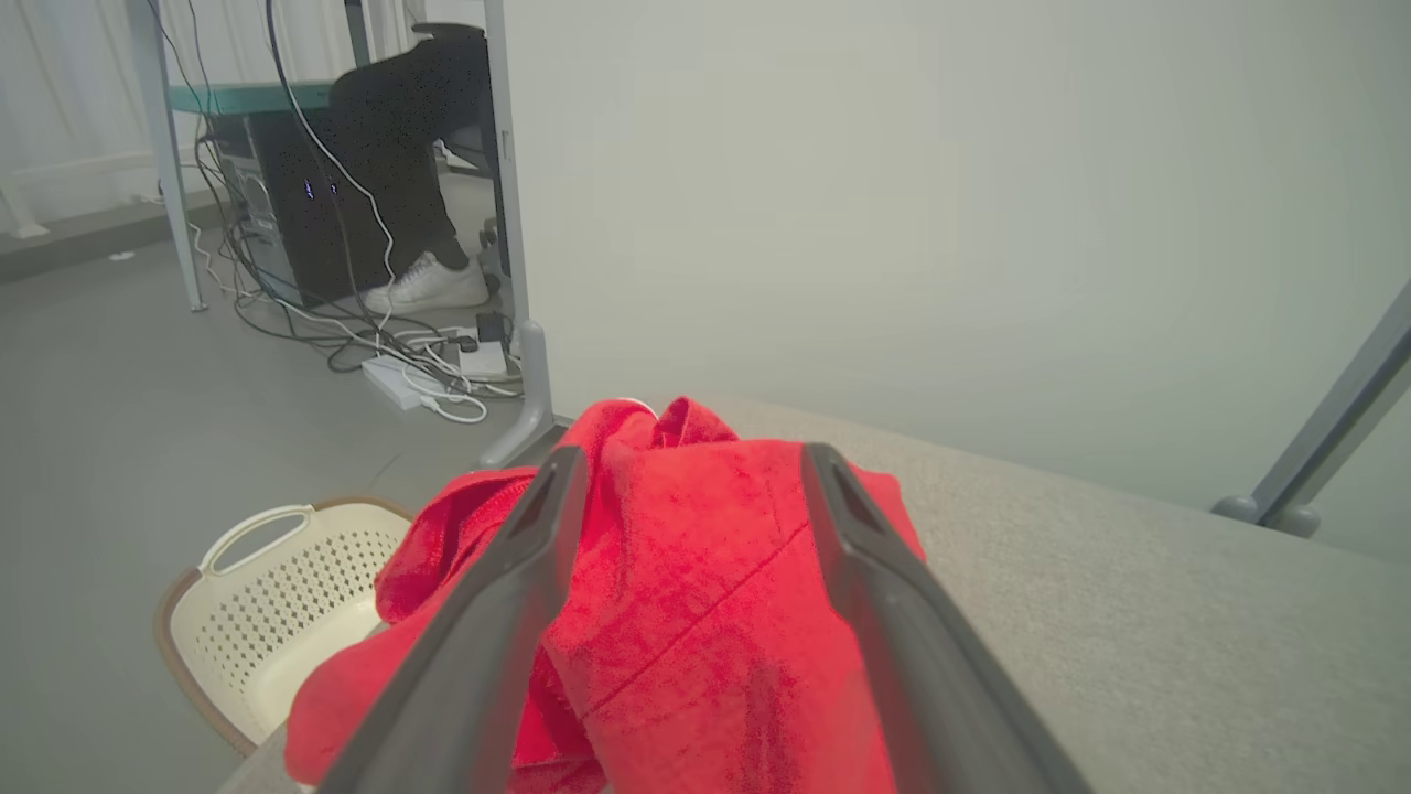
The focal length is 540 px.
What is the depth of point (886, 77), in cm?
53.7
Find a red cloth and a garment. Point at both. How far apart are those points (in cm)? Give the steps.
Red cloth: at (698, 682), depth ≈ 13.1 cm
Garment: at (409, 97), depth ≈ 120.1 cm
Difference in the image plane ≈ 104.6 cm
Depth difference = 120.1 - 13.1 = 107.0 cm
Total distance = √(difference in the image plane² + depth difference²) = √(104.6² + 107.0²) = 149.6 cm
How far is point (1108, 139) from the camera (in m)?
0.50
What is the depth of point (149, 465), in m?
0.91
